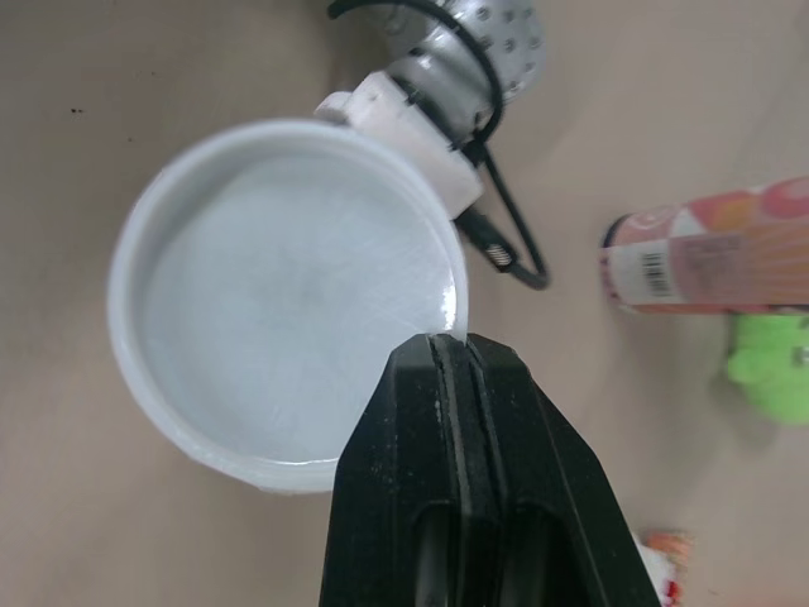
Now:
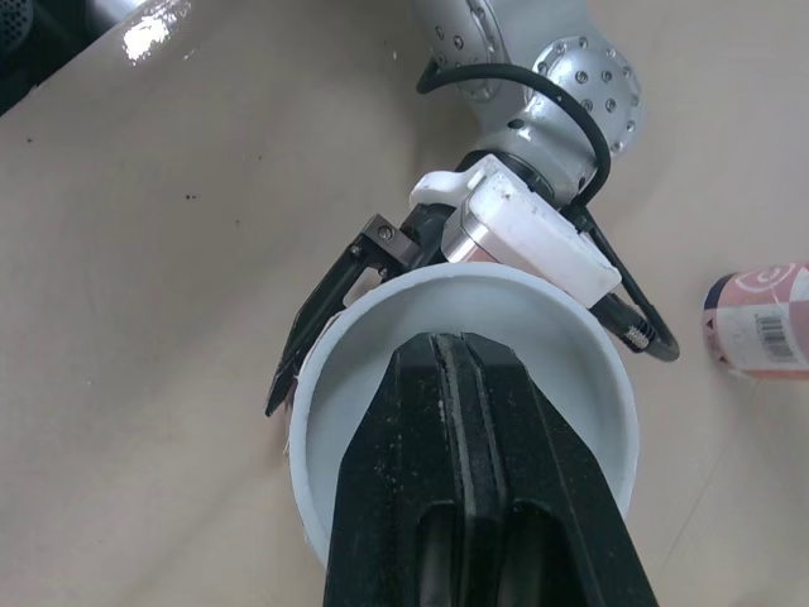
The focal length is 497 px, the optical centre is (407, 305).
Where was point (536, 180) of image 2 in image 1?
[433, 110]
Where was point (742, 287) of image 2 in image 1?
[634, 226]
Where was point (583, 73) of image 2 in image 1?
[484, 10]
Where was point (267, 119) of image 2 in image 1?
[173, 33]
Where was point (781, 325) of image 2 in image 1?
[661, 261]
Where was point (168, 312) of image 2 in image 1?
[69, 229]
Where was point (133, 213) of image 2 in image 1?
[25, 122]
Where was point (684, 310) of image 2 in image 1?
[583, 248]
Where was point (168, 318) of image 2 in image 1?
[70, 234]
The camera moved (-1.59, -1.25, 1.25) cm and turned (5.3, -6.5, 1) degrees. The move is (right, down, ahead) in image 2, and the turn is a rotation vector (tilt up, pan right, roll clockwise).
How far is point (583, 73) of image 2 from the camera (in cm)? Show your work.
Match in image 1: (484, 10)
Lens distortion: small
With the camera's turn undone = (484, 10) rotated by (-5.3, 6.5, -1) degrees = (533, 62)
Parallax in x = 533 - 583 = -50 px
Pixels from centre = 533 - 407 = 126 px
Depth = (focal length * move right - pixels from centre * move ahead) / parallax = (497 * (-1.59) - 126 * 1.25) / (-50) = (-790.23 - 157.5) / (-50) = -947.73 / (-50) = 19.0 cm
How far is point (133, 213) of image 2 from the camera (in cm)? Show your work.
Match in image 1: (25, 122)
Lens distortion: small
With the camera's turn undone = (25, 122) rotated by (-5.3, 6.5, -1) degrees = (114, 189)
Parallax in y = 189 - 213 = -24 px
Pixels from centre = 189 - 305 = -116 px
Depth = (focal length * move down - pixels from centre * move ahead) / parallax = (497 * (-1.25) - (-116) * 1.25) / (-24) = (-621.25 - (-145)) / (-24) = -476.25 / (-24) = 19.8 cm
